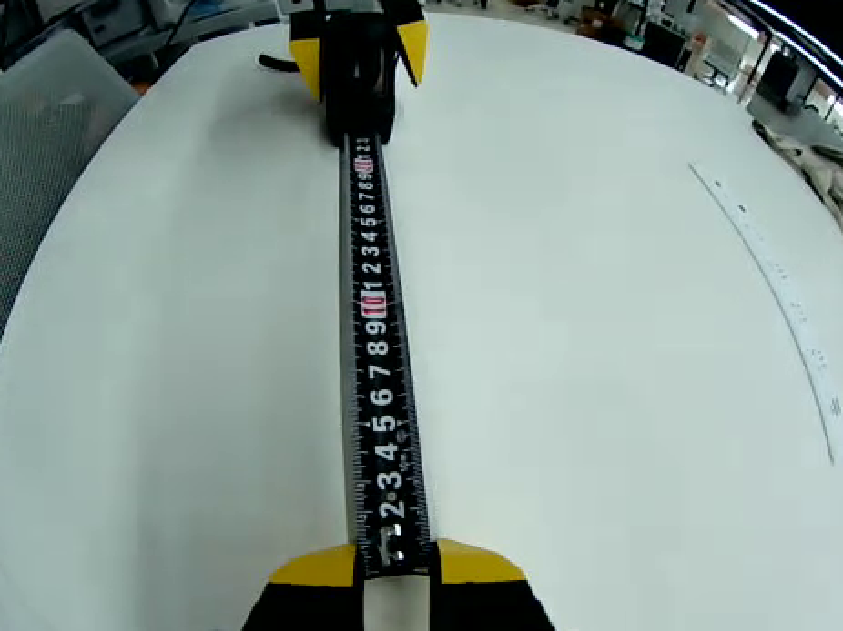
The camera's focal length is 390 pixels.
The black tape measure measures 0.025 m across.
